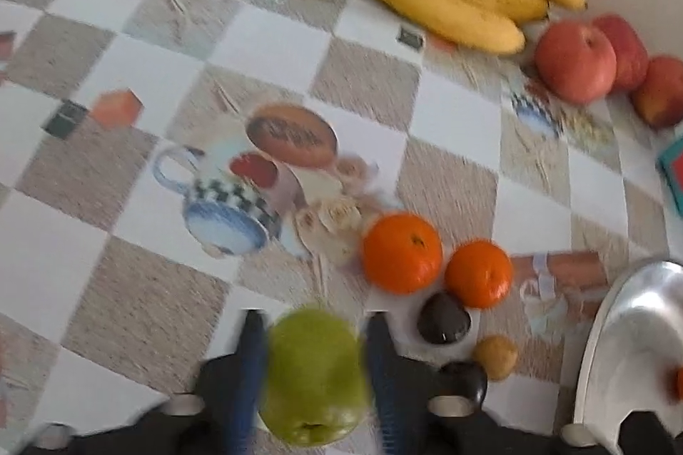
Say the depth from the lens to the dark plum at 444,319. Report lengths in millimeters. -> Somewhere near 200 mm.
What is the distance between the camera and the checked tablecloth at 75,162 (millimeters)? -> It's roughly 212 mm from the lens.
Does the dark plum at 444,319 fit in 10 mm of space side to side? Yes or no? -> No
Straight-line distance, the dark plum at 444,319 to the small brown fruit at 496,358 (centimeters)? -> About 3.5 cm apart.
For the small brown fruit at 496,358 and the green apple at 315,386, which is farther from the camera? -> The small brown fruit, by depth.
